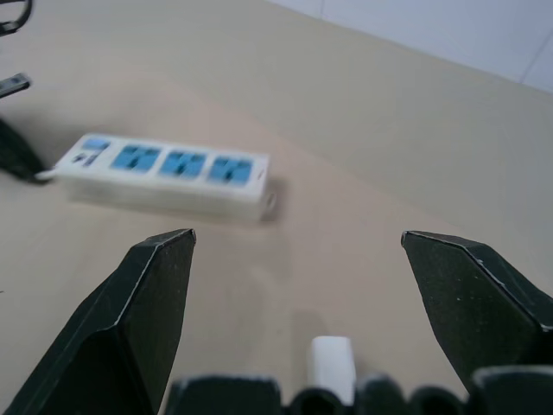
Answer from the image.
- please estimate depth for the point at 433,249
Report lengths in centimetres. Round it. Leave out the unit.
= 9
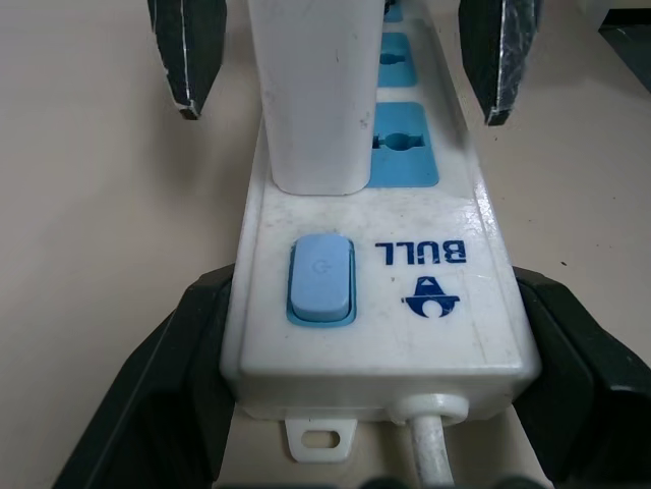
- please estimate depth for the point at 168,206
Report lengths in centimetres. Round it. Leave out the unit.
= 13
